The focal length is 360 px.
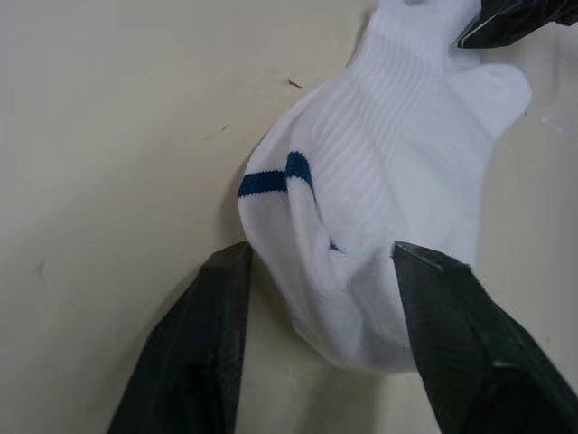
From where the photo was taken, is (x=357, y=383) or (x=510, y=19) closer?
(x=357, y=383)

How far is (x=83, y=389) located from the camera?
78 millimetres

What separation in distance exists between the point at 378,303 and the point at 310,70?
118 millimetres

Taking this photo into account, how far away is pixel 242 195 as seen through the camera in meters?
0.098

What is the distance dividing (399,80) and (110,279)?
0.133 metres

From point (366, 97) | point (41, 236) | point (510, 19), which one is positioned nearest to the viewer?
point (41, 236)

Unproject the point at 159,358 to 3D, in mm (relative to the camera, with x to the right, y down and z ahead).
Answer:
(-22, 24, 60)

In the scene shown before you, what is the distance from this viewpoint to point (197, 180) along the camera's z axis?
0.113m

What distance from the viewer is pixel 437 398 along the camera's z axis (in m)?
0.073

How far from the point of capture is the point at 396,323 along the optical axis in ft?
0.313

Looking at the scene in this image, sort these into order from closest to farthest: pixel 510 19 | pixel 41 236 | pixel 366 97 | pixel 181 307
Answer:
pixel 181 307, pixel 41 236, pixel 366 97, pixel 510 19

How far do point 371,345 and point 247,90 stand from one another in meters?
0.105

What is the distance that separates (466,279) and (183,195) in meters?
0.079

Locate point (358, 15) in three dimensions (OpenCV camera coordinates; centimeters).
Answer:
(4.1, -11.9, 21.1)

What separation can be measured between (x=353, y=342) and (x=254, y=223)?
38 mm

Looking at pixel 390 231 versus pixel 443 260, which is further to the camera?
pixel 390 231

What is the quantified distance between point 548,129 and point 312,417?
9.20 inches

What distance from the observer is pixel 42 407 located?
7.5 centimetres

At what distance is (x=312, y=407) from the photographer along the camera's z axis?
96 millimetres

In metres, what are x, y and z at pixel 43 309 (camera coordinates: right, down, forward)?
(-0.058, 0.022, 0.083)

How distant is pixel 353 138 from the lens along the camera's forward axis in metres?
0.117

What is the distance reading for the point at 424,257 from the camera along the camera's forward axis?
0.269 ft

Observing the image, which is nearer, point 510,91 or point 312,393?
point 312,393
